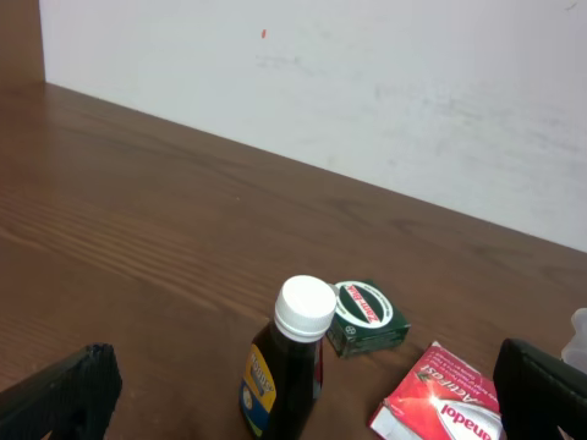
To approach the red-and-white box near (439, 407), should a gripper at the image's centre head left or right in the picture? Answer in JSON.
=> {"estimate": "right"}
If a crop mistakenly cut the part of the red-and-white box near (439, 407) out of the photo, which half was kept, left or right? Answer in JSON.
=> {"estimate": "left"}
